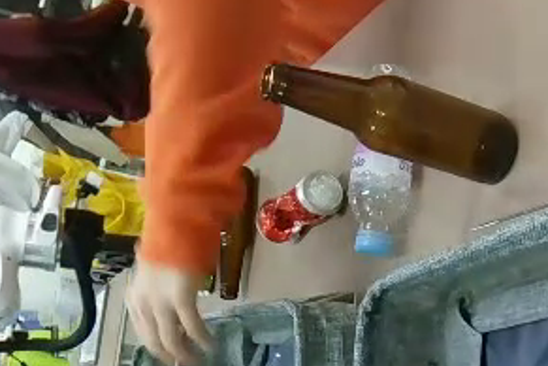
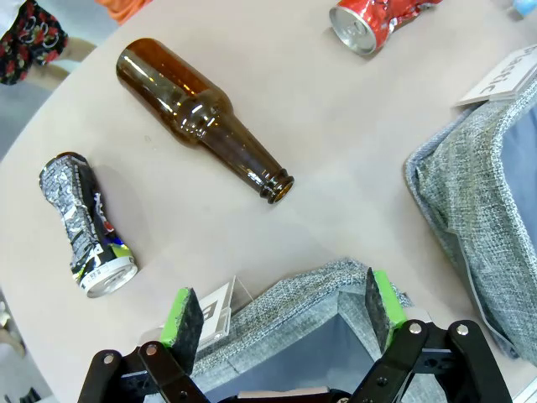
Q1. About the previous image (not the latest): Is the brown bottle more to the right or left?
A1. Right.

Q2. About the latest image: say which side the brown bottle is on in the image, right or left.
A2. Left.

